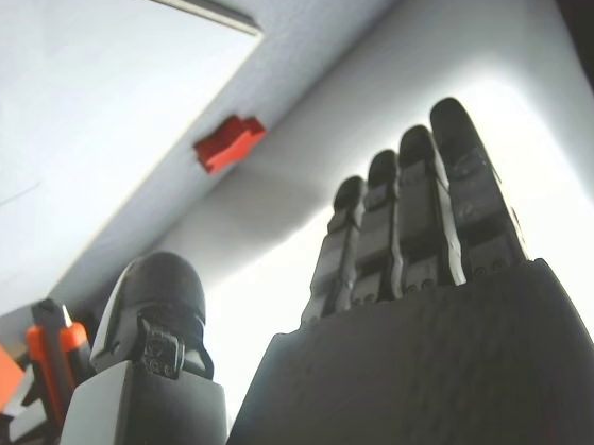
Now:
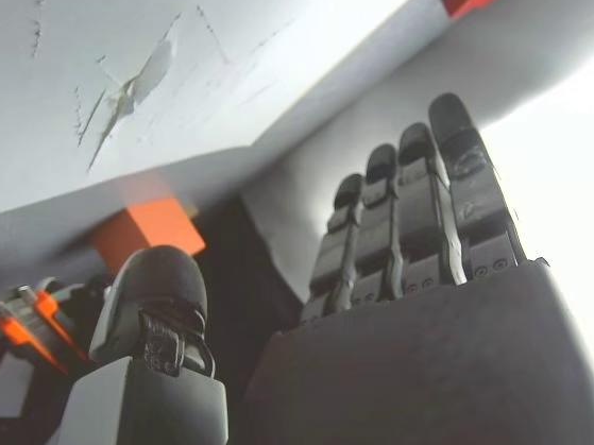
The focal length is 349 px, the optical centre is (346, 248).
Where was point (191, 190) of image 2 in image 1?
[4, 338]
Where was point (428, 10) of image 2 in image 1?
[191, 169]
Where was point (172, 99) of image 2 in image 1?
out of view
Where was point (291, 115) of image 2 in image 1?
[89, 261]
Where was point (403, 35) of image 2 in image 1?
[180, 185]
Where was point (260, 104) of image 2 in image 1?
[24, 280]
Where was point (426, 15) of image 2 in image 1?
[195, 170]
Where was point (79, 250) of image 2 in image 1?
out of view
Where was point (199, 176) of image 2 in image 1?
[1, 331]
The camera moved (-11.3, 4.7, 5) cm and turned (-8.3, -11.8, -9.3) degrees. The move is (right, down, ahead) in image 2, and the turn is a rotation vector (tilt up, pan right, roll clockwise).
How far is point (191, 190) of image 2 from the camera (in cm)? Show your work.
Same point in image 1: (4, 338)
Lens distortion: too large to triangulate
Estimated depth ≈ 36.9 cm
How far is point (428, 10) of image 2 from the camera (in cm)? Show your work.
Same point in image 1: (191, 169)
Lens distortion: small
Corrected for the turn = (191, 169) rotated by (8.3, 11.8, 9.3) degrees = (284, 102)
Parallax in x = 284 - 428 = -144 px
Pixels from centre = 284 - 346 = -62 px
Depth = (focal length * move right - pixels from centre * move ahead) / parallax = (349 * (-11.3) - (-62) * 5) / (-144) = (-3943.7 - (-310)) / (-144) = -3633.7 / (-144) = 25.2 cm
